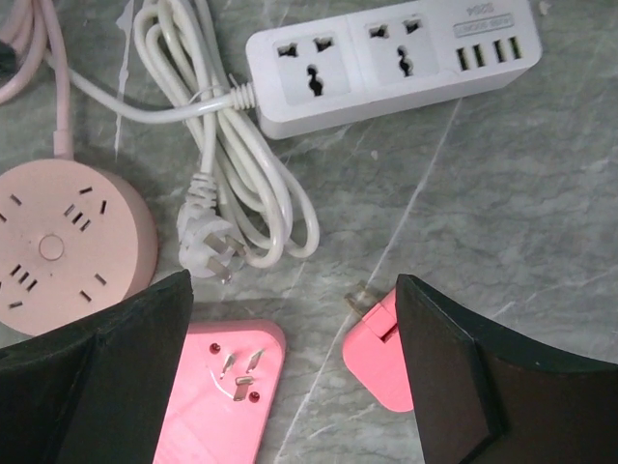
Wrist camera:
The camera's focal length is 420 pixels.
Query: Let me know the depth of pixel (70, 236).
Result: 23.4 cm.
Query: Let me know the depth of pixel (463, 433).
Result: 8.5 cm.
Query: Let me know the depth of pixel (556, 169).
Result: 25.8 cm.
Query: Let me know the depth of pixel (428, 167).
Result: 25.9 cm.
